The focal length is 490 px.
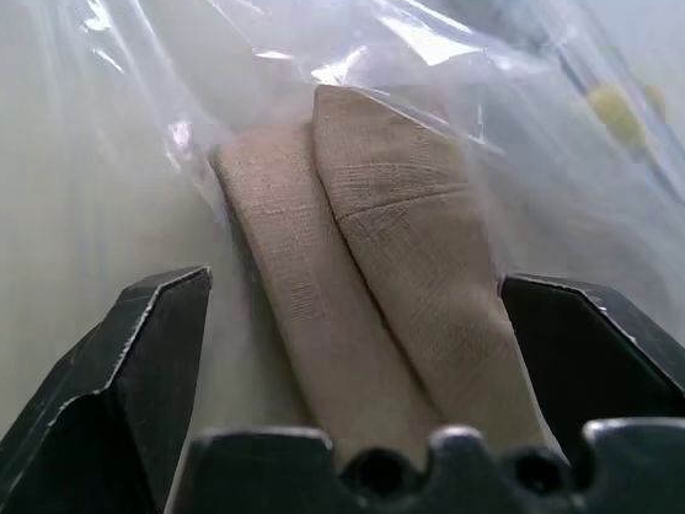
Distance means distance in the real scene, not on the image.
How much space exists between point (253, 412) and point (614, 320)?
89mm

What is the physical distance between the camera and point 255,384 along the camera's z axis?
0.415 ft

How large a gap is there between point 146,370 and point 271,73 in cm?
12.2

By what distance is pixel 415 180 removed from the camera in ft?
0.434

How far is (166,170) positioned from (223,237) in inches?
0.97

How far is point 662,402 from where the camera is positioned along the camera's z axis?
0.200 ft

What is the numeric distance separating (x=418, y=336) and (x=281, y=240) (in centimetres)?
4.1

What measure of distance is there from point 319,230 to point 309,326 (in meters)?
0.025

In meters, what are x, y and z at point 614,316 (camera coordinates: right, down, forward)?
(0.039, 0.009, 0.070)

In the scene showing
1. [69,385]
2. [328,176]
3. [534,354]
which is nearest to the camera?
[69,385]

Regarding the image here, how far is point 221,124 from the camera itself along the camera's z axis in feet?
0.485

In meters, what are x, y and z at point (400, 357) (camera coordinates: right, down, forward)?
(0.014, 0.024, 0.119)

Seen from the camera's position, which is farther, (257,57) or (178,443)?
(257,57)

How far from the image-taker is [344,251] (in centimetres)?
12.3

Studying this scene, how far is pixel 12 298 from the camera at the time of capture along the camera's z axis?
10.2 cm

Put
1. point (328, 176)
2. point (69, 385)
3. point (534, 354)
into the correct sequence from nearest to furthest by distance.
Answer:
1. point (69, 385)
2. point (534, 354)
3. point (328, 176)

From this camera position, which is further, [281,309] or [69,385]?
[281,309]

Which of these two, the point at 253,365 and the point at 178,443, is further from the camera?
the point at 253,365

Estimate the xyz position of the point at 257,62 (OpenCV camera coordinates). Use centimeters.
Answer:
(-2.8, -6.4, 15.8)

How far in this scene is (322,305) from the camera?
0.116m

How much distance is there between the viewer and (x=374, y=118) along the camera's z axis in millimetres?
139

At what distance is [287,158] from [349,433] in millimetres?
73

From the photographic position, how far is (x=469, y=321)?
0.120 metres
